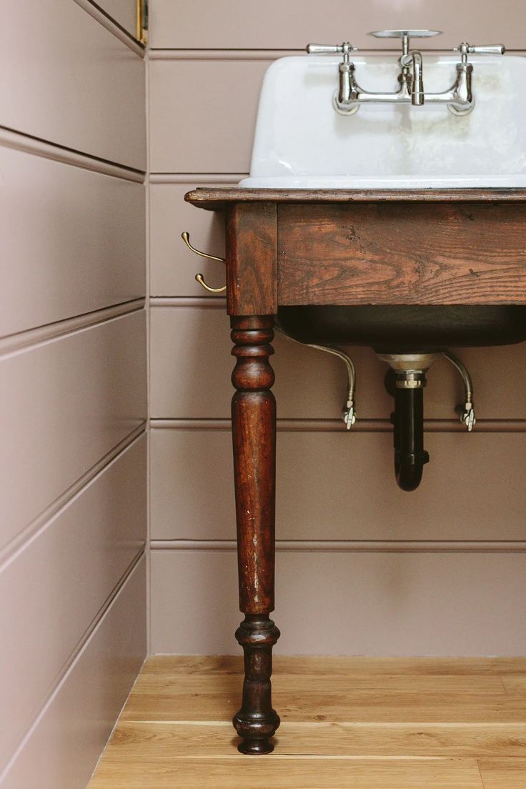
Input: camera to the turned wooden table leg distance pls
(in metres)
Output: About 2.01 m
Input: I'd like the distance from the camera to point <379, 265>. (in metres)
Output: About 1.92 m
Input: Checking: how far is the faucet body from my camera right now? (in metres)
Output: About 2.27 m
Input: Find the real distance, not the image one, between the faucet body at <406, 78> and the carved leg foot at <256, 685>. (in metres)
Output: About 1.00 m
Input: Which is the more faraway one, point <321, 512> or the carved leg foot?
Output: Point <321, 512>
